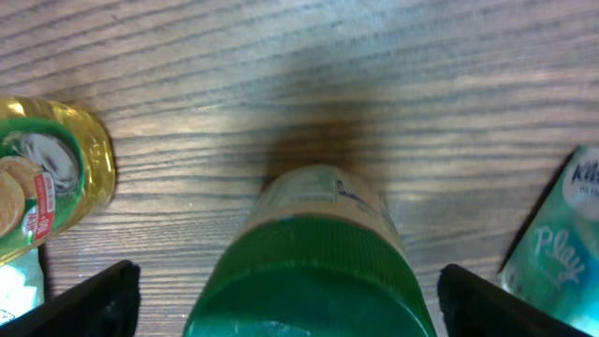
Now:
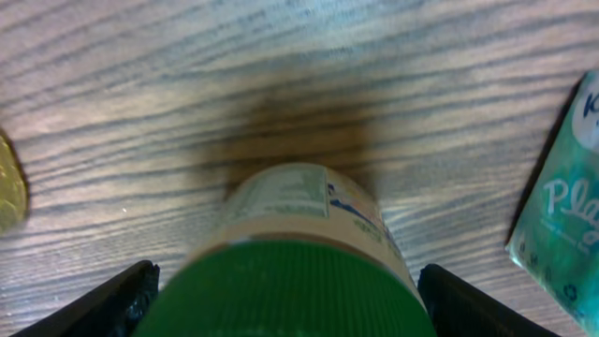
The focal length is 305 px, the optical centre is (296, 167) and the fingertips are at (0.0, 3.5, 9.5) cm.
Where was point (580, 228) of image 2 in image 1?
[557, 268]
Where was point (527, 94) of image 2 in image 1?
[530, 156]
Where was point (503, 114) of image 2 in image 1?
[509, 169]
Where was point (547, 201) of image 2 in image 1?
[535, 243]
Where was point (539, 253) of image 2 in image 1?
[524, 283]
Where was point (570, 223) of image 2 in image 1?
[550, 263]
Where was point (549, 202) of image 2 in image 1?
[537, 244]
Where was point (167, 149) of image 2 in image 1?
[234, 160]
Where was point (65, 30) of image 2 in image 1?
[172, 60]
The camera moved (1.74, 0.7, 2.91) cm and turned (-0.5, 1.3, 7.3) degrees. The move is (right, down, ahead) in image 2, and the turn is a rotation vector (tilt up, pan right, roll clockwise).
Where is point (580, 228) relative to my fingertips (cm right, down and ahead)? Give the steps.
In image 1: (557, 268)
Lens distortion: small
Corrected for the turn = (557, 268) rotated by (0.5, -1.3, -7.3) degrees = (555, 230)
Disparity in x = 555 - 580 = -25 px
Pixels from centre = 555 - 296 = 259 px
Depth = (focal length * move right - pixels from centre * move ahead) / disparity = (305 * 1.74 - 259 * 2.91) / (-25) = (530.7 - 753.69) / (-25) = -222.99 / (-25) = 8.9 cm
Right of the camera = (x - centre x) * depth / focal length = (580 - 296) * 8.9 / 305 = 8.3 cm
Down from the camera = (y - centre y) * depth / focal length = (228 - 167) * 8.9 / 305 = 1.8 cm
Offset = (right, down, depth) - fingertips = (8.3, 1.8, 8.9) - (0.0, 3.5, 9.5) = (8.3, -1.7, -0.6) cm
Is that point where the fingertips would close? no
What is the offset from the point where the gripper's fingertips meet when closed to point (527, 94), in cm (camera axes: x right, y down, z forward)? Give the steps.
In image 1: (530, 156)
Lens distortion: small
Corrected for the turn = (530, 156) rotated by (0.5, -1.3, -7.3) degrees = (516, 125)
Disparity in y = 125 - 94 = 31 px
Pixels from centre = 125 - 167 = -42 px
Depth = (focal length * move down - pixels from centre * move ahead) / disparity = (305 * 0.7 - (-42) * 2.91) / 31 = (213.5 - (-122.22)) / 31 = 335.72 / 31 = 10.8 cm
Right of the camera = (x - centre x) * depth / focal length = (527 - 296) * 10.8 / 305 = 8.2 cm
Down from the camera = (y - centre y) * depth / focal length = (94 - 167) * 10.8 / 305 = -2.6 cm
Offset = (right, down, depth) - fingertips = (8.2, -2.6, 10.8) - (0.0, 3.5, 9.5) = (8.2, -6.1, 1.3) cm
Is that point where the fingertips would close? no
